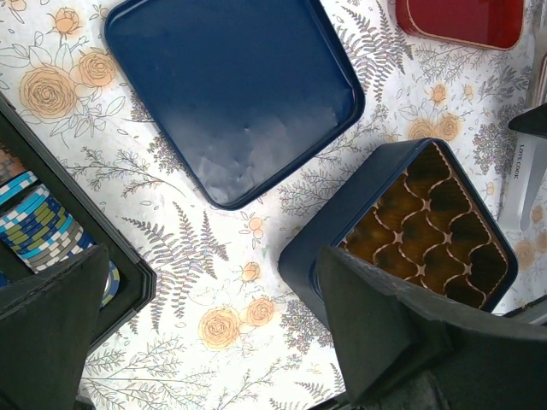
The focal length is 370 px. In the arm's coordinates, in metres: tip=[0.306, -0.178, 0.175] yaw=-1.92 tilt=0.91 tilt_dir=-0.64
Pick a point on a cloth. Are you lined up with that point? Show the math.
Cloth: pixel (213, 254)
Spot straight below the gripper: (149, 228)
Gap right in the picture ≈ 0.055 m
Gap up in the picture ≈ -0.025 m
Picture right, in the arm's axes = (cos(yaw), sin(yaw)) = (cos(-1.92), sin(-1.92)) = (-0.342, -0.940)
Picture up, in the arm's axes = (-sin(yaw), cos(yaw)) = (0.940, -0.342)
Move = gap right × picture right + gap up × picture up = 0.055 × (-0.342, -0.940) + (-0.025) × (0.940, -0.342) = (-0.042, -0.043) m
Goal = tip + move = (0.306, -0.178) + (-0.042, -0.043) = (0.264, -0.221) m
Length of the move = √((-0.042)² + (-0.043)²) = 0.060 m
Lined up (within 0.02 m)? 0.060 ≥ 0.02, so no
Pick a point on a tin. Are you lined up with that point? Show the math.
Tin: pixel (335, 231)
Spot straight below the gripper: (149, 228)
Gap right in the picture ≈ 0.147 m
Gap up in the picture ≈ -0.003 m
Picture right, in the arm's axes = (cos(yaw), sin(yaw)) = (cos(-1.92), sin(-1.92)) = (-0.342, -0.940)
Picture up, in the arm's axes = (-sin(yaw), cos(yaw)) = (0.940, -0.342)
Move = gap right × picture right + gap up × picture up = 0.147 × (-0.342, -0.940) + (-0.003) × (0.940, -0.342) = (-0.053, -0.137) m
Goal = tip + move = (0.306, -0.178) + (-0.053, -0.137) = (0.253, -0.315) m
Length of the move = √((-0.053)² + (-0.137)²) = 0.147 m
Lined up (within 0.02 m)? 0.147 ≥ 0.02, so no
